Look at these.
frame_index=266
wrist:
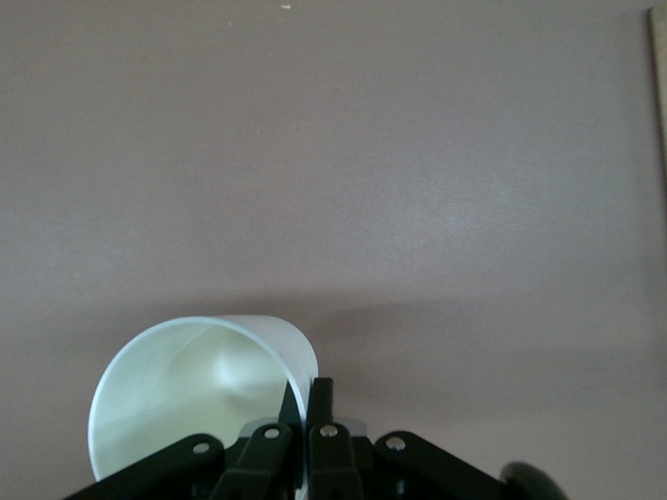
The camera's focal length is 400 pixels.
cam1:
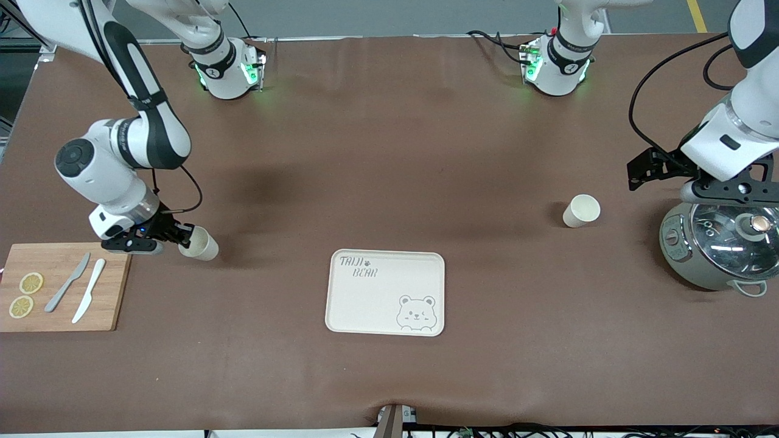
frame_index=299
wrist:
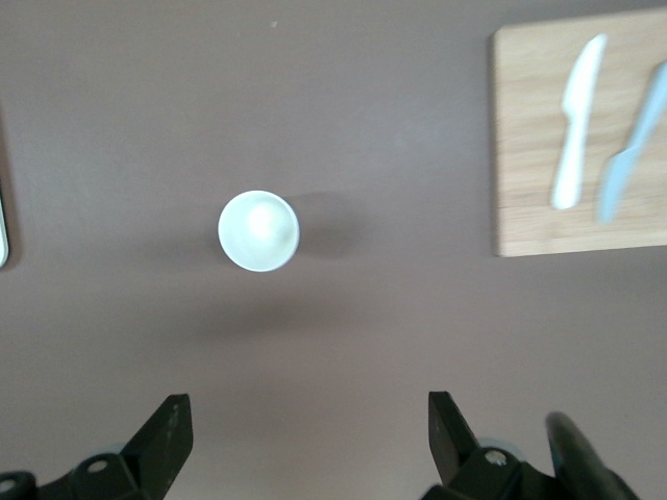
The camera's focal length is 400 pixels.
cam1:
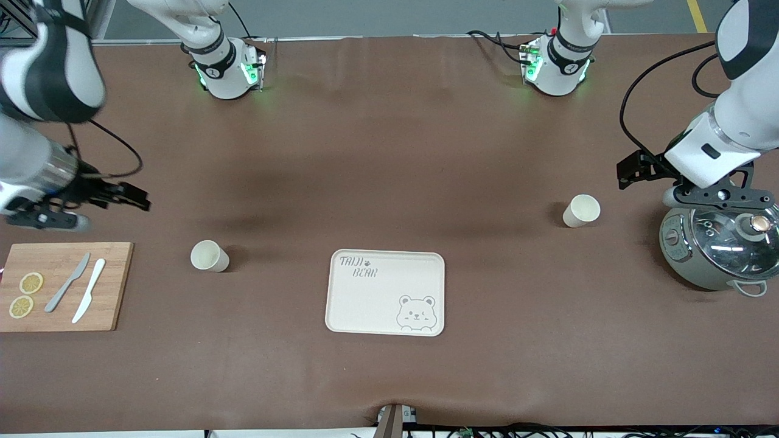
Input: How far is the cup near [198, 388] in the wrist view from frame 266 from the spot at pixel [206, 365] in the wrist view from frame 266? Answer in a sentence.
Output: From the cup near [198, 388] in the wrist view from frame 266 to the spot at pixel [206, 365] in the wrist view from frame 266 it is 12 mm.
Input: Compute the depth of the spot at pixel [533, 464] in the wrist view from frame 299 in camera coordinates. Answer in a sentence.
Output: The camera depth at the spot at pixel [533, 464] in the wrist view from frame 299 is 500 mm.
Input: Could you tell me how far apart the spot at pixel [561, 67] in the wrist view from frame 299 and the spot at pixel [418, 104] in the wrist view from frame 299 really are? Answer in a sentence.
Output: In the real scene, the spot at pixel [561, 67] in the wrist view from frame 299 and the spot at pixel [418, 104] in the wrist view from frame 299 are separated by 147 mm, point to point.
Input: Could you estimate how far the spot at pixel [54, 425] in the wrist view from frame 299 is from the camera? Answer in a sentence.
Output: The spot at pixel [54, 425] in the wrist view from frame 299 lies at roughly 510 mm from the camera.
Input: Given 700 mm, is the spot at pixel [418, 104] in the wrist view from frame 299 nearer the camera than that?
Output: yes
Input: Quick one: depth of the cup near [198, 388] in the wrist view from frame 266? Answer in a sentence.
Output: In camera coordinates, the cup near [198, 388] in the wrist view from frame 266 has a depth of 189 mm.
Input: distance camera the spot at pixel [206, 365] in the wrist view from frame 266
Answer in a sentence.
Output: The z-distance from the camera to the spot at pixel [206, 365] in the wrist view from frame 266 is 197 mm.
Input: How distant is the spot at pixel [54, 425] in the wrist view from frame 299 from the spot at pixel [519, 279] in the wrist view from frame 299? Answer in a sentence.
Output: The distance separating the spot at pixel [519, 279] in the wrist view from frame 299 and the spot at pixel [54, 425] in the wrist view from frame 299 is roughly 603 mm.
